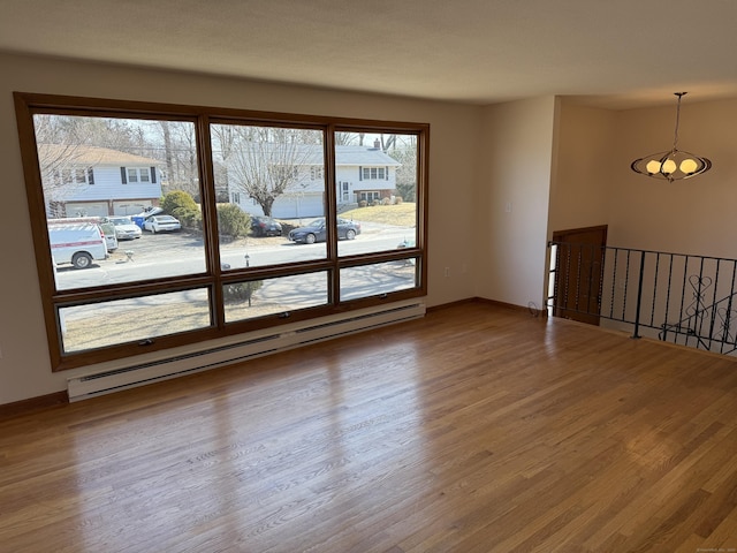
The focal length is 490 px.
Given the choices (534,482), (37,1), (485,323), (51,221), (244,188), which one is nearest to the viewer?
(37,1)

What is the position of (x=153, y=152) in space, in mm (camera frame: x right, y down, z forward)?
(-1691, -975, 3850)

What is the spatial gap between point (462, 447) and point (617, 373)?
1.85m

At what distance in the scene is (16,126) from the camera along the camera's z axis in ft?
10.6

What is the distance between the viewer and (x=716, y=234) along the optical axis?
596cm

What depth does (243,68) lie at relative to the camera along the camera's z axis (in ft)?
11.9

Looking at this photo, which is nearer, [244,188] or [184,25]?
[184,25]

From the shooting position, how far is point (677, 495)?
98.0 inches

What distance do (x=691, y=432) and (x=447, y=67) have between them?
2993 mm

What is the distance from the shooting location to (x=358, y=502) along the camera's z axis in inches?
97.7

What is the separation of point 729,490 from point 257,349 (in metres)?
3.55

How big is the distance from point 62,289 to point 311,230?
2.17m

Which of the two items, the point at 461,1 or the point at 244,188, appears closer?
the point at 461,1

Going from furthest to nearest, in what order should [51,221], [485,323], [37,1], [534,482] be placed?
[485,323] > [51,221] > [534,482] > [37,1]

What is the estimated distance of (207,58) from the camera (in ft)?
10.8

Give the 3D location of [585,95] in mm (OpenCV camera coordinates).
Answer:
(2248, -1879, 5062)

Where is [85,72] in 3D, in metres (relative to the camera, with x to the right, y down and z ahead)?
(-1.98, -1.44, 3.43)

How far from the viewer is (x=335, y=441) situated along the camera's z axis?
10.1 feet

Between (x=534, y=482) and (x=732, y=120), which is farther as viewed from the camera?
(x=732, y=120)

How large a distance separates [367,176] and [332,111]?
2.65ft

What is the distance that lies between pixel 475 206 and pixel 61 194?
4.46 meters

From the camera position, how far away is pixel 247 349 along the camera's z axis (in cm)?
447

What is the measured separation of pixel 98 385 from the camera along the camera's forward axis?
3746 millimetres
